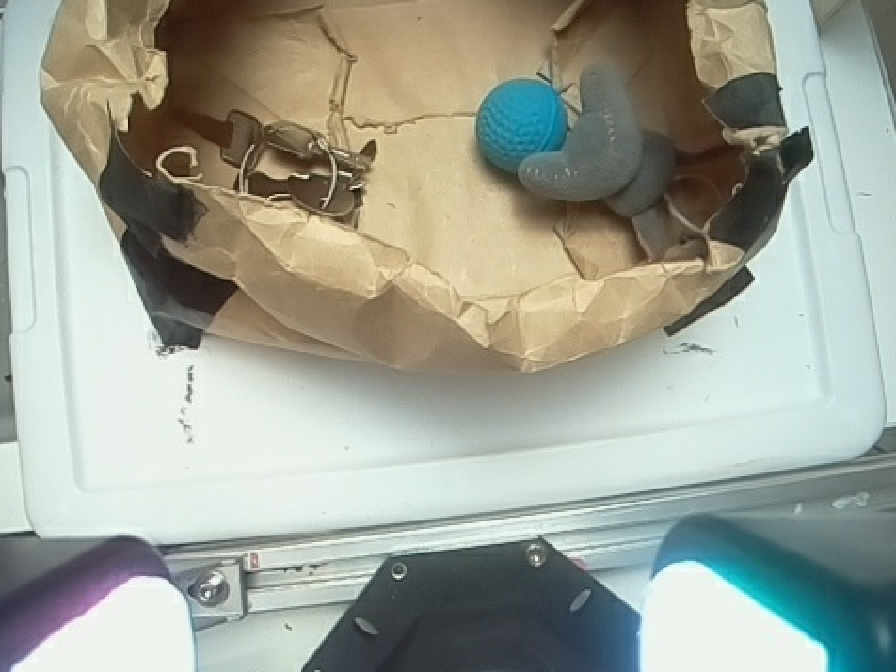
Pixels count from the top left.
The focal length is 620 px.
How wide is the teal ball, for grasping purposes, in cm? Answer: 4.2 centimetres
Give me the depth of the gray animal. In cm, please. Answer: 25.7 centimetres
